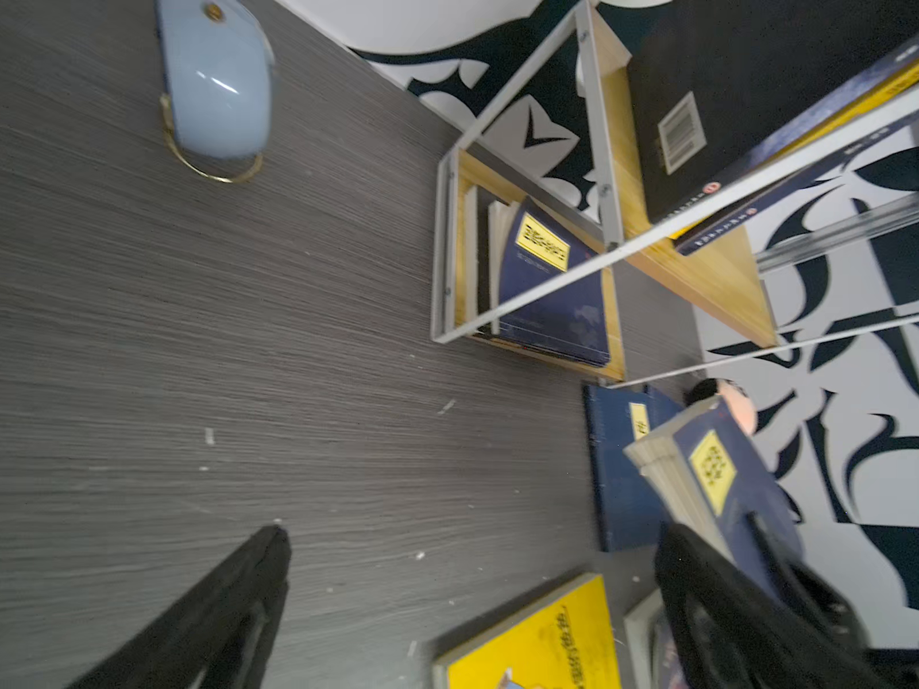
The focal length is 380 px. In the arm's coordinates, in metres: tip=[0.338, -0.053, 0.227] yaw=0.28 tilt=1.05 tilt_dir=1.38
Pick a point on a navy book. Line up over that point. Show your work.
Navy book: at (711, 471)
Where the gripper would land: (256, 528)
Error right in the image ~ 0.198 m
Error up in the image ~ 0.029 m
Image right, in the arm's axes = (cos(yaw), sin(yaw)) = (cos(0.28), sin(0.28)) = (0.961, 0.276)
Image up, in the arm's axes = (-sin(yaw), cos(yaw)) = (-0.276, 0.961)
Move = error right * image right + error up * image up = 0.198 * (0.961, 0.276) + 0.029 * (-0.276, 0.961) = (0.182, 0.083) m
Target = tip + move = (0.338, -0.053) + (0.182, 0.083) = (0.520, 0.030) m
Length of the move = sqrt(0.182**2 + 0.083**2) = 0.200 m
Already lined up (within 0.02 m)? 0.200 >= 0.02, so no
